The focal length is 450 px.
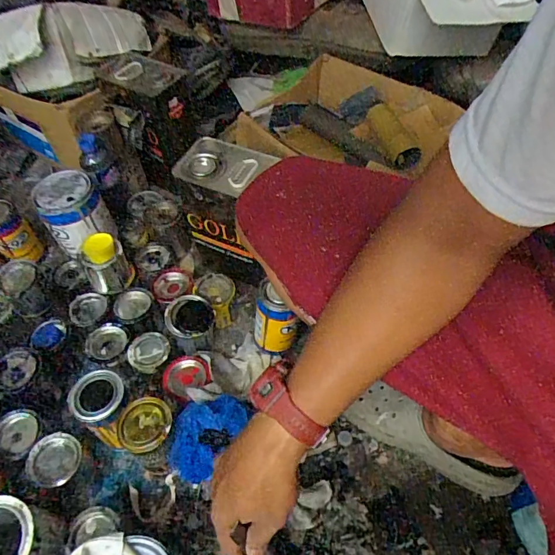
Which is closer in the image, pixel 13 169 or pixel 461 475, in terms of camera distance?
pixel 461 475

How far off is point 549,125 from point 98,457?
0.710 meters

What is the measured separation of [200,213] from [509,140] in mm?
567

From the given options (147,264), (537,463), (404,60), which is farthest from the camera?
(404,60)

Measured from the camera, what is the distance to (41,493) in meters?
0.637

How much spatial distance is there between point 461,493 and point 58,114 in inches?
38.37

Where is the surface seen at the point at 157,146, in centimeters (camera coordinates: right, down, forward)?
(-24.7, -27.1, 93.7)

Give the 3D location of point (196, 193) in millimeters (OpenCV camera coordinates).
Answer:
(-128, -133, 720)

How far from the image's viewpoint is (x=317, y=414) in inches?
14.87

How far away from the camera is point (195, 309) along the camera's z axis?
0.723m

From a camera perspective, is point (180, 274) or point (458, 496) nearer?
point (458, 496)

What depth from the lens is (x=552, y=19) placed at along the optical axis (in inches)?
9.00

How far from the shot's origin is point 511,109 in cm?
25.7

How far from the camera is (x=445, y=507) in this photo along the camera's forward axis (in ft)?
2.131

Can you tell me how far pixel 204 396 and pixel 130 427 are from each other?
0.356 feet

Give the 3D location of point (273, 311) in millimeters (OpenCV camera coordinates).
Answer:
(-7, 51, 692)

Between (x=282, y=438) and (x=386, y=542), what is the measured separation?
1.217 feet

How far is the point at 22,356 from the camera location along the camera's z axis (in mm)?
702

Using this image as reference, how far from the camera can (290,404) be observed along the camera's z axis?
0.383 meters

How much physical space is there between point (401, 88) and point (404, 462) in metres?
0.731

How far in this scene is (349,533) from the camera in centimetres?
63.8

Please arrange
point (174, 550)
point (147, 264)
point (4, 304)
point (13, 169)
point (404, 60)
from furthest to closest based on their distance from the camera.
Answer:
point (13, 169)
point (404, 60)
point (147, 264)
point (4, 304)
point (174, 550)

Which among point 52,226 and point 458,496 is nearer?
point 458,496
